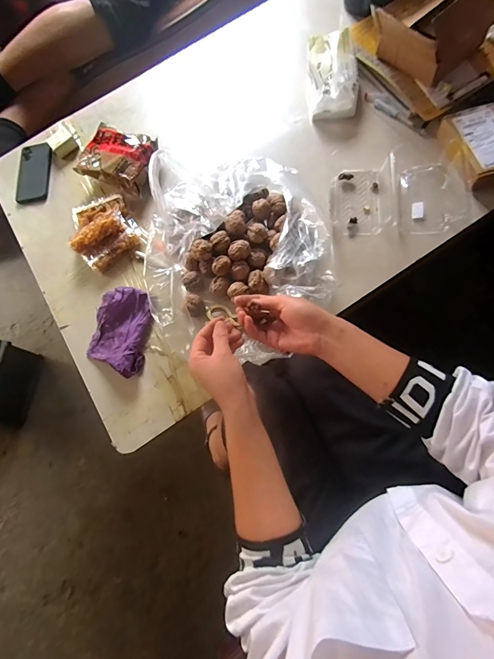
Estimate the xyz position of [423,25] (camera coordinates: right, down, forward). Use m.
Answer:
(0.335, -0.576, 0.670)

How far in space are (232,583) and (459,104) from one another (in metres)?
0.873

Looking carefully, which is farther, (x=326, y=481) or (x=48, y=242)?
(x=48, y=242)

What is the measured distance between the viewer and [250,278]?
2.079 ft

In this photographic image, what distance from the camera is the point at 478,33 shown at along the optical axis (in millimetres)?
679

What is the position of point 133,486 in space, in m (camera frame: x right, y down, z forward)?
(-0.323, 0.447, 1.006)

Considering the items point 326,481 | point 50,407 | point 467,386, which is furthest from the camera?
point 50,407

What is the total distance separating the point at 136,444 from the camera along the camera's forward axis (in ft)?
1.953

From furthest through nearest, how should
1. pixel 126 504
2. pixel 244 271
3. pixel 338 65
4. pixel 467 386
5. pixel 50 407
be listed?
1. pixel 50 407
2. pixel 126 504
3. pixel 338 65
4. pixel 244 271
5. pixel 467 386

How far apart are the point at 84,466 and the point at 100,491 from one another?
92 millimetres

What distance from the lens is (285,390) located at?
0.579 metres

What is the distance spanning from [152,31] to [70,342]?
0.972 m

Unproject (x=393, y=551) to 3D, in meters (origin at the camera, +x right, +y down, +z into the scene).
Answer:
(0.129, 0.194, 0.310)

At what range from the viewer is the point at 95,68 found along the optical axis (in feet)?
3.382

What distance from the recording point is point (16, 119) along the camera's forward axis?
0.912 meters

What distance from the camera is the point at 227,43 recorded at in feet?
2.929

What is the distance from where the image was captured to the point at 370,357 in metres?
0.430

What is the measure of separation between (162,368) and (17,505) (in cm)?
79.5

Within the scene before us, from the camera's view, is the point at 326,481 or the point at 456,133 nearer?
the point at 326,481

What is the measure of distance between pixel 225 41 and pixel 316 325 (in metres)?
0.858

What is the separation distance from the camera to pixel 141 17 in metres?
0.985

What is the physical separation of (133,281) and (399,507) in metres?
0.581
